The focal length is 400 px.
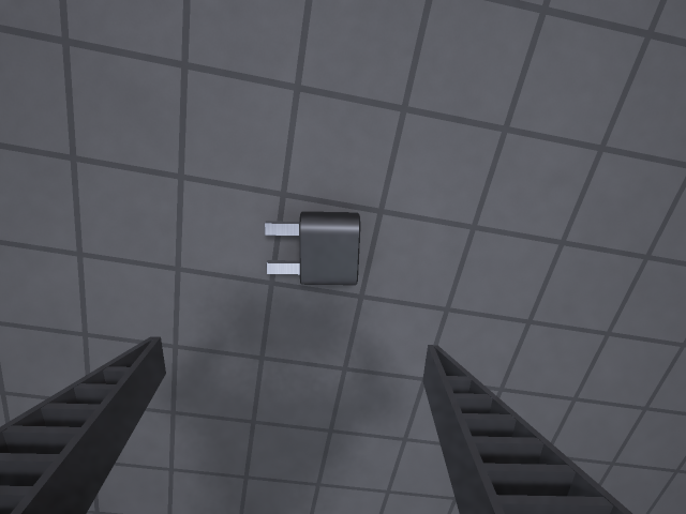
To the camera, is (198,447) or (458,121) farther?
(198,447)

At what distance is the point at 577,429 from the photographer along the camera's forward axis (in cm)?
28.0

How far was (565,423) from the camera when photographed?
277mm

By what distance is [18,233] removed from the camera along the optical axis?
213 millimetres

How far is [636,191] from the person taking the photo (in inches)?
8.47

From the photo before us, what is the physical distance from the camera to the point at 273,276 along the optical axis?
0.228 m

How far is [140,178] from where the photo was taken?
8.04 inches

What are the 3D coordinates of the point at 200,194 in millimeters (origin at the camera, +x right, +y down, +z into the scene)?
(-74, -33, 208)

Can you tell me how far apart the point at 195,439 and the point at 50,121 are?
0.688 ft

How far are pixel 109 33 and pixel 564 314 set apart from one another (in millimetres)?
282

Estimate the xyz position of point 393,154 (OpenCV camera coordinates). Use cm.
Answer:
(2.6, -5.2, 20.4)

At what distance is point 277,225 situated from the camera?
20.4 cm

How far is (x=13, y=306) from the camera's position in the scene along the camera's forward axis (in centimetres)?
23.0

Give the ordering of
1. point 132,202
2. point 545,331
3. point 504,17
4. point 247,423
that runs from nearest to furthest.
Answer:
point 504,17 → point 132,202 → point 545,331 → point 247,423

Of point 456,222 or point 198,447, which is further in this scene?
point 198,447

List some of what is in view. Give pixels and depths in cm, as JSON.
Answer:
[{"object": "charger", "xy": [321, 247], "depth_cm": 20.1}]

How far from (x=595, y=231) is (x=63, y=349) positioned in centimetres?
31.8

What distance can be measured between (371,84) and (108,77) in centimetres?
12.3
